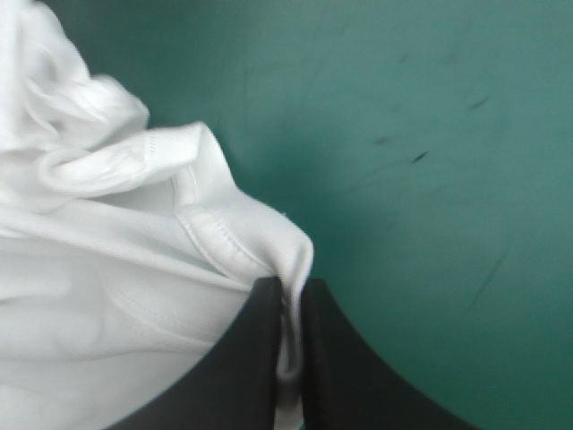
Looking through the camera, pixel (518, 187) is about 20 cm away.
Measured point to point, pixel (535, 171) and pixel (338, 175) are 9 cm apart.
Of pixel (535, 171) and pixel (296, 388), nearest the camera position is pixel (296, 388).
